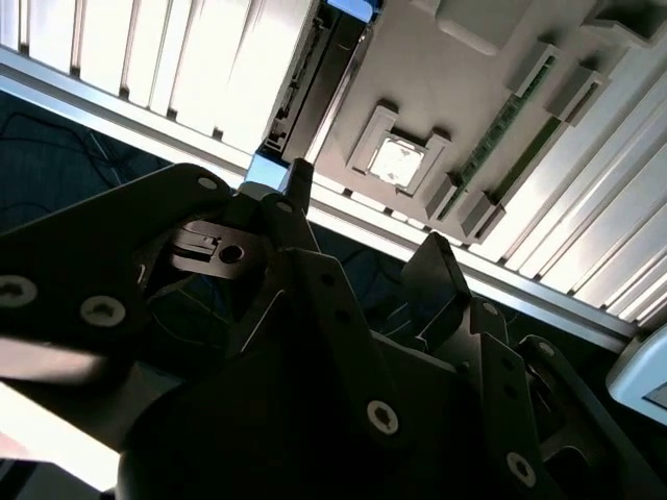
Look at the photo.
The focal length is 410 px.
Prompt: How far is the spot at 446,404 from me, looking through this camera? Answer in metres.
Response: about 0.082 metres

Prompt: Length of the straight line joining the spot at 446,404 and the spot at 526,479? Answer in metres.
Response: about 0.019 metres

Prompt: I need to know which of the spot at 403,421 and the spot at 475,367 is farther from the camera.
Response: the spot at 475,367

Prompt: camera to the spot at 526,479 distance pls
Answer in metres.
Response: about 0.067 metres

